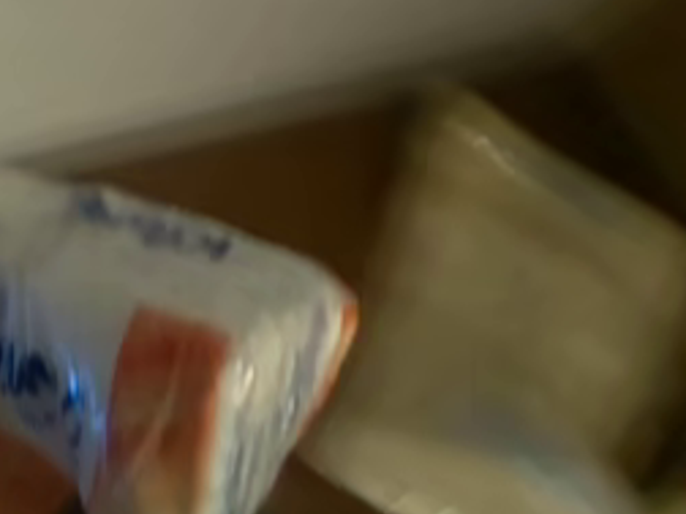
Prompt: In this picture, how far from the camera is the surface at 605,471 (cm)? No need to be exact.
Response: Approx. 41 centimetres.

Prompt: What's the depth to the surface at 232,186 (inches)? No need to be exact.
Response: Approx. 17 inches.

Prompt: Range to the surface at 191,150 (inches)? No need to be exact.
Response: Approx. 16 inches.

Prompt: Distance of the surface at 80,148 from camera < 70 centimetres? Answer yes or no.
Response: Yes.

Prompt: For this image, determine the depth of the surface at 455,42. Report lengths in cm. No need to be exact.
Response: Approx. 48 centimetres.

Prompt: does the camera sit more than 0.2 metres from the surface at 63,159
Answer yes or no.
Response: Yes.

